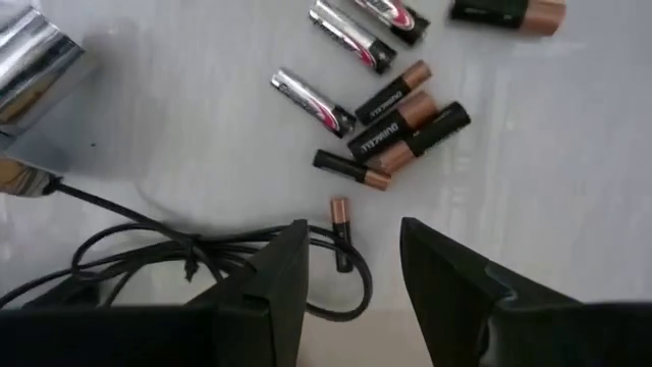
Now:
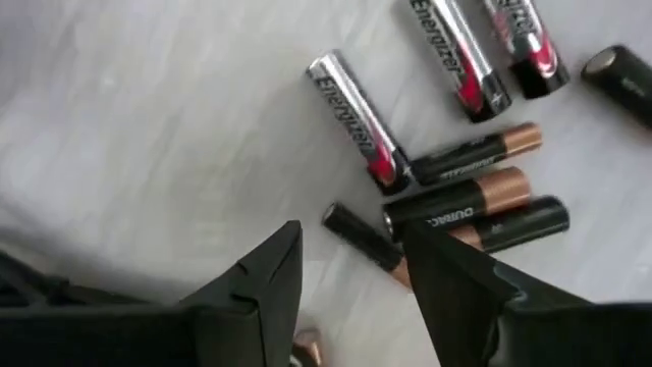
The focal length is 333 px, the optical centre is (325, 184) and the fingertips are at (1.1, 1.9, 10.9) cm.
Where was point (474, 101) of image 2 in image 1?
[372, 63]
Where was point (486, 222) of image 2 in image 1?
[410, 134]
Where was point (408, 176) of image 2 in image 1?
[348, 123]
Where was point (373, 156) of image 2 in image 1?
[324, 120]
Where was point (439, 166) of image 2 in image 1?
[367, 109]
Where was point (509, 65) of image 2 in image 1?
[390, 31]
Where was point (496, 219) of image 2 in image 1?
[416, 129]
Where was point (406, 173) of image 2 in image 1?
[346, 122]
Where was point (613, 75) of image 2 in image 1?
[459, 9]
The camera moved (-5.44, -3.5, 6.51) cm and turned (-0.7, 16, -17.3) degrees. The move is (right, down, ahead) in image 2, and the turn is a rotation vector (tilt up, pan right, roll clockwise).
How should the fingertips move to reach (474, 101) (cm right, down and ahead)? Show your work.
Same point in image 1: (372, 63)
Lens distortion: small
Without the rotation = (372, 63) rotated by (0.7, -16, 17.3) degrees = (314, 66)
Disparity in x = 314 - 474 = -160 px
Pixels from centre = 314 - 325 = -11 px
Depth = (focal length * move right - pixels from centre * move ahead) / disparity = (333 * (-5.44) - (-11) * 6.51) / (-160) = (-1811.52 - (-71.61)) / (-160) = -1739.91 / (-160) = 10.9 cm
Right of the camera = (x - centre x) * depth / focal length = (474 - 325) * 10.9 / 333 = 4.9 cm
Down from the camera = (y - centre y) * depth / focal length = (101 - 184) * 10.9 / 333 = -2.7 cm
From the fingertips = (right, down, depth) - fingertips = (4.9, -2.7, 10.9) - (1.1, 1.9, 10.9) = (3.8, -4.6, 0.0) cm
Between the fingers? no
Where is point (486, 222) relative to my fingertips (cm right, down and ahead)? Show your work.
Same point in image 1: (410, 134)
Lens distortion: small
Without the rotation = (410, 134) rotated by (0.7, -16, 17.3) degrees = (328, 145)
Disparity in x = 328 - 486 = -158 px
Pixels from centre = 328 - 325 = 3 px
Depth = (focal length * move right - pixels from centre * move ahead) / disparity = (333 * (-5.44) - 3 * 6.51) / (-158) = (-1811.52 - 19.53) / (-158) = -1831.05 / (-158) = 11.6 cm
Right of the camera = (x - centre x) * depth / focal length = (486 - 325) * 11.6 / 333 = 5.6 cm
Down from the camera = (y - centre y) * depth / focal length = (222 - 184) * 11.6 / 333 = 1.3 cm
From the fingertips = (right, down, depth) - fingertips = (5.6, 1.3, 11.6) - (1.1, 1.9, 10.9) = (4.5, -0.6, 0.7) cm
Between the fingers? maybe
